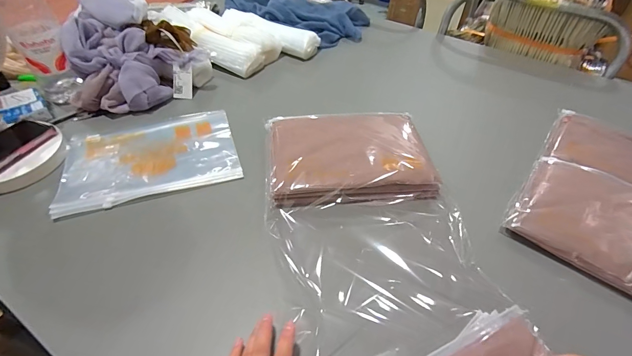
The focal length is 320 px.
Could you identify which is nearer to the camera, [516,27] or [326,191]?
[326,191]

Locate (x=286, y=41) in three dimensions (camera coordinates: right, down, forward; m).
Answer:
(-0.081, -0.377, 0.885)

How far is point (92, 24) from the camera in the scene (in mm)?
669

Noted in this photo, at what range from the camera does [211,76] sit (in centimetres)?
78.1

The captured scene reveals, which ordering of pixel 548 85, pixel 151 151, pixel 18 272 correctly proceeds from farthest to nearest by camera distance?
pixel 548 85 > pixel 151 151 > pixel 18 272

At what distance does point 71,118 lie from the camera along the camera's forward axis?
26.41 inches

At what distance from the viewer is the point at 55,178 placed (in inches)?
21.65

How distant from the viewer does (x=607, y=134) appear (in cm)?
60.9

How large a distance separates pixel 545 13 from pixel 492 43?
0.502 ft

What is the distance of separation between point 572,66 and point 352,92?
0.662 m

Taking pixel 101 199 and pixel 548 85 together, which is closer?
pixel 101 199

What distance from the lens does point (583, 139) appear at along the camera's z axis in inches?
24.35

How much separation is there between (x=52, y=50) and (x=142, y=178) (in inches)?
12.97

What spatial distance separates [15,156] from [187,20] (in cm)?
52.4

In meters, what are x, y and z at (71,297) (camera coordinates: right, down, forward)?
(-0.335, 0.164, 0.441)

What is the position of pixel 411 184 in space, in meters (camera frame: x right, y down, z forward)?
(0.161, 0.011, 0.538)

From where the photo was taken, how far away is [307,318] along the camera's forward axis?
1.350ft

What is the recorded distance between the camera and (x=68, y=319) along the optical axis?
42.9cm

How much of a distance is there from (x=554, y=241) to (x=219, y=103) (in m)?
0.680

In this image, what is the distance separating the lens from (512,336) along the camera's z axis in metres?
0.358

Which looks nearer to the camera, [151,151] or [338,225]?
[338,225]

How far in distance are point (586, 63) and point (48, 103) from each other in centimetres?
148.4

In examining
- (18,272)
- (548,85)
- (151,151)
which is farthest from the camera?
(548,85)
